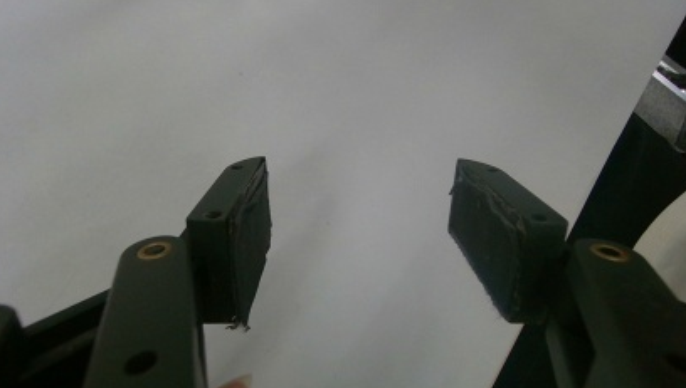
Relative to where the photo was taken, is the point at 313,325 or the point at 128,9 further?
the point at 128,9

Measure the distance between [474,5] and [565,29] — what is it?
7.3cm

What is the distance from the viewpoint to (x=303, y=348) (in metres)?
0.146

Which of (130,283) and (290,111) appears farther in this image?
(290,111)

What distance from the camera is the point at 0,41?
155mm

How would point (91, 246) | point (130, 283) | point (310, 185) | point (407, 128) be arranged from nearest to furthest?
point (130, 283) < point (91, 246) < point (310, 185) < point (407, 128)

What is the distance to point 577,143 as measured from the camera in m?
0.224

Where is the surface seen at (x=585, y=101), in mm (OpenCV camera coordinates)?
(159, -60, 239)

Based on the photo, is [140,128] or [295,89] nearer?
[140,128]

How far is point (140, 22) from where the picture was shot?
0.572 feet

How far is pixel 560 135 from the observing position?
223 mm

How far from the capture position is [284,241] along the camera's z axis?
158mm

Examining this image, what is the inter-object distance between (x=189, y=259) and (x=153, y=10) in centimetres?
16.0

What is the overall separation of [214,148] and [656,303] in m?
0.155

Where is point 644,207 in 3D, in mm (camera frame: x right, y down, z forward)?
(256, 11, 310)

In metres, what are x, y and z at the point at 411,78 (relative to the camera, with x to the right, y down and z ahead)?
(0.039, -0.066, 0.207)

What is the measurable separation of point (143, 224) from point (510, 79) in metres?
0.218

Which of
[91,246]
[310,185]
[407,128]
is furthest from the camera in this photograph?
[407,128]

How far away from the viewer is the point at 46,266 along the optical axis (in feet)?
0.434

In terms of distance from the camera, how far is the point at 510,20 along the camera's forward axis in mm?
245

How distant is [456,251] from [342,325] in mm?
67

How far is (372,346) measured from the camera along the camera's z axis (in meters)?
0.153

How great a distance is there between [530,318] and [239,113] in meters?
0.144
